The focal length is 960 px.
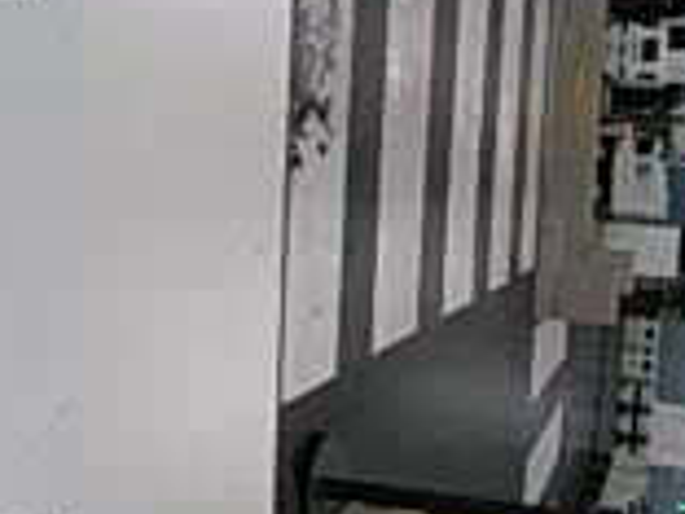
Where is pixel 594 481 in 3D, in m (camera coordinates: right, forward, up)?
(2.988, 11.113, -2.645)

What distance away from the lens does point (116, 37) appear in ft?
1.347

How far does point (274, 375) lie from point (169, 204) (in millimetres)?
165

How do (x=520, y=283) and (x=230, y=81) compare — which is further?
(x=520, y=283)

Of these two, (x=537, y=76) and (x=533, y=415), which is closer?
(x=537, y=76)

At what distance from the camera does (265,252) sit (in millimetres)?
565

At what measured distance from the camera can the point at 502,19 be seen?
15.693ft

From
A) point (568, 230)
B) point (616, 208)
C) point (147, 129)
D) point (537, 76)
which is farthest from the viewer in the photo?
point (616, 208)

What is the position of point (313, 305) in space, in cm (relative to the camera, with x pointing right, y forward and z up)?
(-7.5, 267.5, -13.5)

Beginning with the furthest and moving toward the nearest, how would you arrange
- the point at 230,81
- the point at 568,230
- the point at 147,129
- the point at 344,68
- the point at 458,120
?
the point at 568,230 → the point at 458,120 → the point at 344,68 → the point at 230,81 → the point at 147,129

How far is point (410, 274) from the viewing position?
3585 millimetres

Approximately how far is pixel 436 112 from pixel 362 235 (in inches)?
36.37

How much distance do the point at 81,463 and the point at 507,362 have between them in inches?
212.54

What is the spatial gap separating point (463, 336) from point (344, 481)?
1.824 m

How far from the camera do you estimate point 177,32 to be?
455 millimetres

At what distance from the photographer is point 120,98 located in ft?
1.366

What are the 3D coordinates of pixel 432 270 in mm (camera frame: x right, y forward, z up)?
(368, 3838, -53)

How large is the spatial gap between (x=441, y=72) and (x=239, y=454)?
3356 millimetres

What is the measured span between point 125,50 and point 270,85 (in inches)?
5.72

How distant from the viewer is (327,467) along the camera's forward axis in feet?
9.380

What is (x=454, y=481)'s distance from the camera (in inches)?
178.41

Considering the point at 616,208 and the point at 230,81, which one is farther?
the point at 616,208

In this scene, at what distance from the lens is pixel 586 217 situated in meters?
7.196
